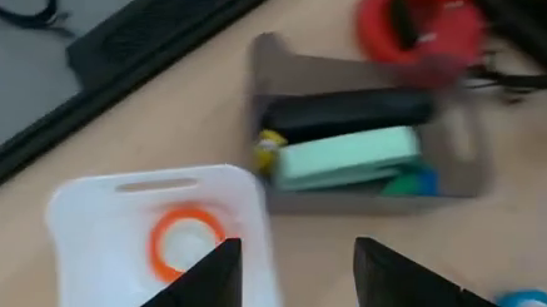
[request] Which way should the end effector shift to line up with the white plastic bin at x=93, y=270, left or right?
[reply] left
[request] What's the along-axis gap between the gripper tips and the white plastic bin at x=93, y=270? Report lengths in centimeters. Roughly is fine. Leave out the unit.
[reply] 16
[request] how far is the white plastic bin at x=93, y=270 off the gripper line vertically in the hand cam
Report lengths in centimeters. Roughly is fine.
[reply] 11 down
